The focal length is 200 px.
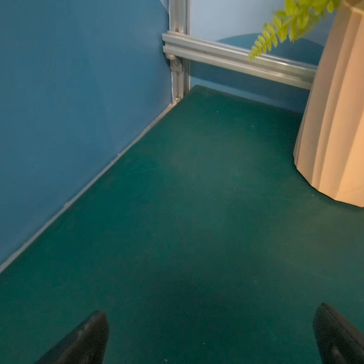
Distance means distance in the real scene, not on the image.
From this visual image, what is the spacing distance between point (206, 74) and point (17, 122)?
0.368 m

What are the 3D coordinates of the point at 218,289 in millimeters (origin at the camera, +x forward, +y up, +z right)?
(196, -102, 38)

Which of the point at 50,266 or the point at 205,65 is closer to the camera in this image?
the point at 50,266

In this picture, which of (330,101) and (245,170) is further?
(245,170)

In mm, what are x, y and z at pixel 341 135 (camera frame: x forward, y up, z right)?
(212, 48, 179)

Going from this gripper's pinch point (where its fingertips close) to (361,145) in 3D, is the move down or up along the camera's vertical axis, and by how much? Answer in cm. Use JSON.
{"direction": "up", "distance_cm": 9.5}

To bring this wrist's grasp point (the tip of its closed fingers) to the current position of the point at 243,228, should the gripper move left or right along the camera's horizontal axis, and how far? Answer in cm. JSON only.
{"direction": "right", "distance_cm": 6.6}

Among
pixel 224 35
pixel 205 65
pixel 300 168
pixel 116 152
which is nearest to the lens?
pixel 300 168

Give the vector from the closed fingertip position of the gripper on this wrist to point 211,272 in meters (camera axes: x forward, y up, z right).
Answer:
(0.120, -0.031, 0.022)

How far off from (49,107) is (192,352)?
27.8cm

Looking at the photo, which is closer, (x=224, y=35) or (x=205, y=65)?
(x=224, y=35)

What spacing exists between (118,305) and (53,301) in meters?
0.060

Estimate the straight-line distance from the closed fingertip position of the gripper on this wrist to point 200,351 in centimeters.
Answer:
10.7

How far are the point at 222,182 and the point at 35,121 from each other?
0.228 meters

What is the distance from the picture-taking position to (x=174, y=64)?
46.4 centimetres

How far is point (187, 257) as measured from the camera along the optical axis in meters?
0.220

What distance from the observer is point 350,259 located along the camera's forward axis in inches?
8.33

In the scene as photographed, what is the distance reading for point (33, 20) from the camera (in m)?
0.227

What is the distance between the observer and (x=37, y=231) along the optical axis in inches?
10.75

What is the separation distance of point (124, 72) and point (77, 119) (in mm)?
117

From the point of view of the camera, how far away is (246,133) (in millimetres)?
378

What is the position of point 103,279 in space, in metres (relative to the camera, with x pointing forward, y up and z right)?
(0.207, -0.091, -0.077)

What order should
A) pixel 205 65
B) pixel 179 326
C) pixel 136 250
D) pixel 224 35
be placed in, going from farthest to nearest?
pixel 205 65 → pixel 224 35 → pixel 136 250 → pixel 179 326

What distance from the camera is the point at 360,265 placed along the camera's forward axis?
0.207 metres

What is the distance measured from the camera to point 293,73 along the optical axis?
356 mm

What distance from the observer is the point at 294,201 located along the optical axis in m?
0.270

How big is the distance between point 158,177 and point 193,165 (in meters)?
0.058
